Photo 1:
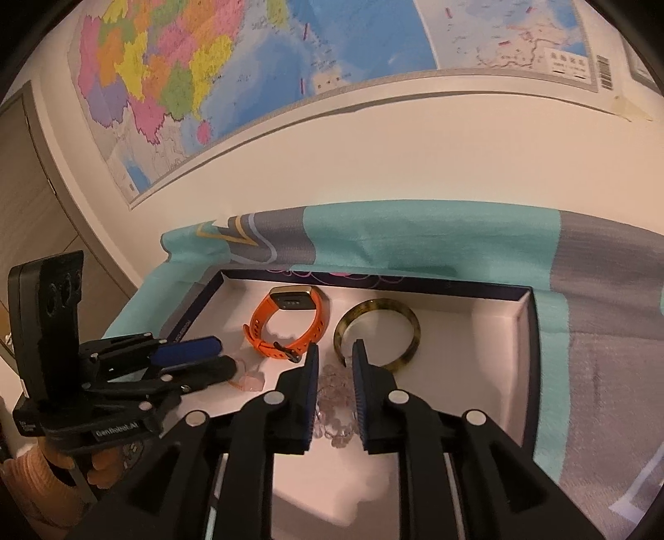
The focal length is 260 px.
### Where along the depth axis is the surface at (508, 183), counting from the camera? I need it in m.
Around 0.160 m.

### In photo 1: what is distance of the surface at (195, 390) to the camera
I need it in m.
Around 0.130 m.

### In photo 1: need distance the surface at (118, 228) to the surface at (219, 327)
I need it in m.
Around 0.968 m.

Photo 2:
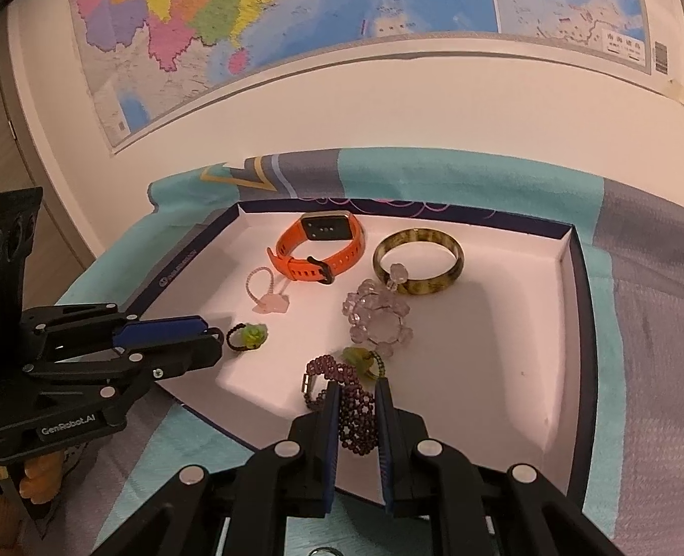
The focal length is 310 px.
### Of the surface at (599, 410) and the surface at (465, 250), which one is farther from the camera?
The surface at (465, 250).

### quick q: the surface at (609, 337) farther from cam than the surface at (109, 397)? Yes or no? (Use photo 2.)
Yes.

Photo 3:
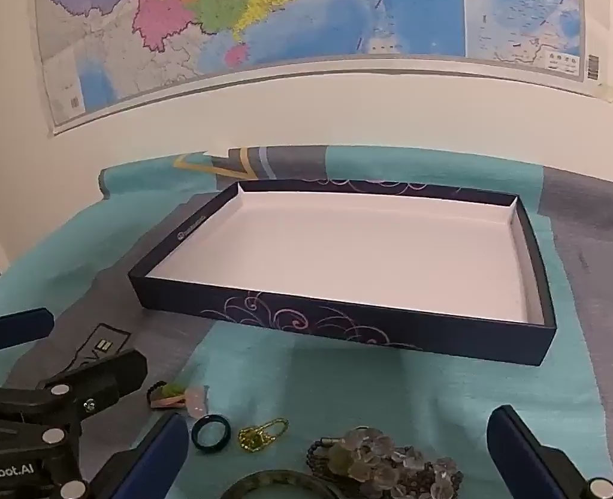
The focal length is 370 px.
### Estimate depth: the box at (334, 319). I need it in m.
Around 0.210 m.

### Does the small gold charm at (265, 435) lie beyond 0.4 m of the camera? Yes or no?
No.

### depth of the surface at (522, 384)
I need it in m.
Around 0.168 m.

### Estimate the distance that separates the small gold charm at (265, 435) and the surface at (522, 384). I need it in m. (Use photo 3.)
Around 0.144 m.

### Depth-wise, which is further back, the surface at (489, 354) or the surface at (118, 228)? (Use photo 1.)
The surface at (118, 228).

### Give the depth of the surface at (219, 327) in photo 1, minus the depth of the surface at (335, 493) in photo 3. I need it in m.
0.108 m.

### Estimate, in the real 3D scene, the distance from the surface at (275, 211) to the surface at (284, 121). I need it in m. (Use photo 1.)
Around 0.116 m.

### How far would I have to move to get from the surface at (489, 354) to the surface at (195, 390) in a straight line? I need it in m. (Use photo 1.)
Around 0.187 m.

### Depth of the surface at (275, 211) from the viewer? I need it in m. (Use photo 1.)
Around 0.298 m.

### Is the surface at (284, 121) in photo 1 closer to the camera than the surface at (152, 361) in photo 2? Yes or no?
No.

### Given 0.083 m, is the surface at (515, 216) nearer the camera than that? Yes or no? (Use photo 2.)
No.

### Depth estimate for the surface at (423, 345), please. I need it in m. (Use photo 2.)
Around 0.159 m.

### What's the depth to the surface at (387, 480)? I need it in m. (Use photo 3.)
Around 0.121 m.

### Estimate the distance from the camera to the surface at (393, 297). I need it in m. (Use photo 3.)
Around 0.246 m.

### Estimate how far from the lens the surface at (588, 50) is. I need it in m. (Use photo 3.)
Around 0.265 m.

